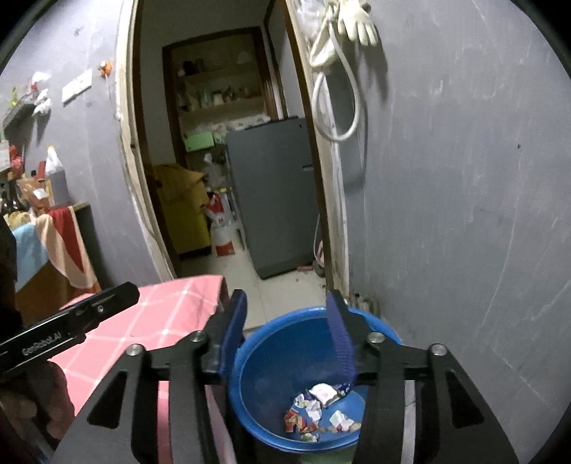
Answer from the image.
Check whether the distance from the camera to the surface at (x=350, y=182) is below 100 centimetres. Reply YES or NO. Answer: YES
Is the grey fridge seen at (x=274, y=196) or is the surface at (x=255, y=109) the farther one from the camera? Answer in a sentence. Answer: Depth comparison of the grey fridge seen at (x=274, y=196) and the surface at (x=255, y=109): the farther is the surface at (x=255, y=109).
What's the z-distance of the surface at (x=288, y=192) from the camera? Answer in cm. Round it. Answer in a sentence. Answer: Measured from the camera, the surface at (x=288, y=192) is 114 centimetres away.
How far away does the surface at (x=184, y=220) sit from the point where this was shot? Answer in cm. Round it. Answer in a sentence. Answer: In this image, the depth of the surface at (x=184, y=220) is roughly 159 centimetres.
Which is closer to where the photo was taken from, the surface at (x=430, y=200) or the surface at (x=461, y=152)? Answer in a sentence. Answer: The nearer to the camera, of the surface at (x=430, y=200) and the surface at (x=461, y=152), is the surface at (x=461, y=152).
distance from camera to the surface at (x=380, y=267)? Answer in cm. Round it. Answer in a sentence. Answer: The surface at (x=380, y=267) sits 80 centimetres from the camera.
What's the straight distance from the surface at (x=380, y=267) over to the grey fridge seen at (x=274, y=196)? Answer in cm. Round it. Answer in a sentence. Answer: The surface at (x=380, y=267) and the grey fridge seen at (x=274, y=196) sit about 63 centimetres from each other.
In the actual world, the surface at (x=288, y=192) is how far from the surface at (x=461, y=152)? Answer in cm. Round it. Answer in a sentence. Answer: The actual distance between the surface at (x=288, y=192) and the surface at (x=461, y=152) is close to 89 centimetres.
